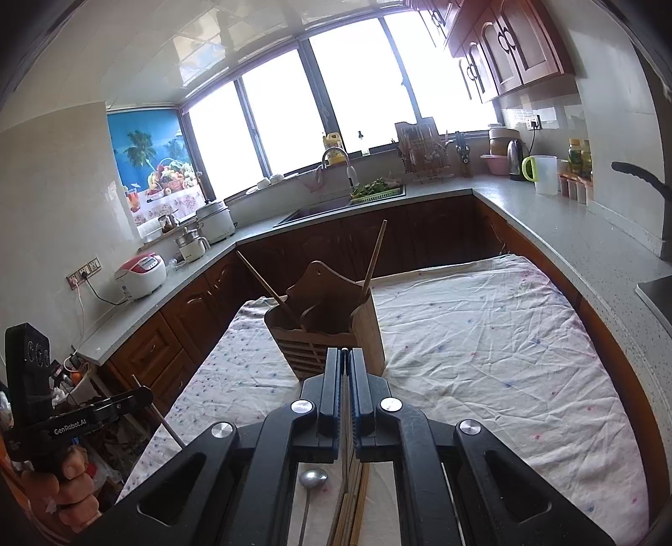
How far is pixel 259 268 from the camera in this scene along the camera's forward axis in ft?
5.28

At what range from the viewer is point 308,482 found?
0.819ft

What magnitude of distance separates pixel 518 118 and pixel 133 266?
2476mm

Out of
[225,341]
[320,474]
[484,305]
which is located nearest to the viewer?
[320,474]

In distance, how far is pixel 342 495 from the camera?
22.7 cm

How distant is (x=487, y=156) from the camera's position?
1248mm

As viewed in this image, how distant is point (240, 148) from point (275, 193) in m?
0.62

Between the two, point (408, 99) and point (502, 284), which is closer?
point (502, 284)

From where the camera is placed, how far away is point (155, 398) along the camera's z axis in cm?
85.4

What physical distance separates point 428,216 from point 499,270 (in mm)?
779

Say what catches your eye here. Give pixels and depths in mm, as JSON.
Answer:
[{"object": "chopstick", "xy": [345, 462], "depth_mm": 266}]

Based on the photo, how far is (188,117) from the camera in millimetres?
1787

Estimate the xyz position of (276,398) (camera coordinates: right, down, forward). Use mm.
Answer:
(-108, 184, 394)

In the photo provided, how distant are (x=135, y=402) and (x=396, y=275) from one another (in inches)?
22.17

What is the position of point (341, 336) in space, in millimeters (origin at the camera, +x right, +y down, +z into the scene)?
(0, 60, 316)

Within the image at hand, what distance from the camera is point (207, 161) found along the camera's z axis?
2.05 m

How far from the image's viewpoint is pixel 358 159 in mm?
1634

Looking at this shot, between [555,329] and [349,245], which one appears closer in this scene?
[555,329]
